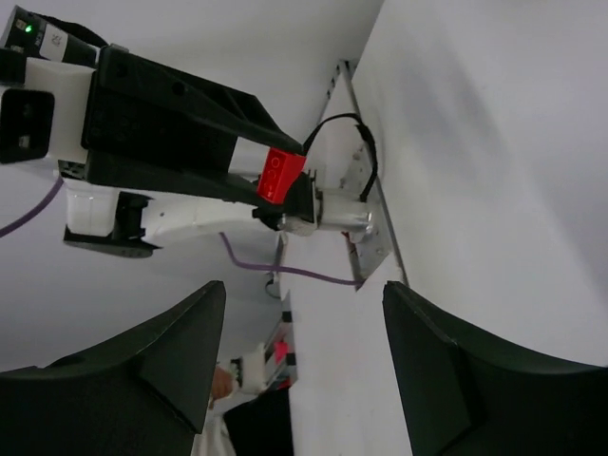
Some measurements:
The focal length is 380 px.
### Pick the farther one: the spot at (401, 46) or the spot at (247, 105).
The spot at (401, 46)

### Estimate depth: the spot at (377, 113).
Around 57.3 cm

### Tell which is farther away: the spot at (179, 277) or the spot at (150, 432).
The spot at (179, 277)

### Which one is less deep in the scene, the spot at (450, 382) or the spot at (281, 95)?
The spot at (450, 382)

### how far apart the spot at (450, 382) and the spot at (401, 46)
Around 52.9 cm

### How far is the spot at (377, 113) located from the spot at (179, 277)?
Around 114.7 cm

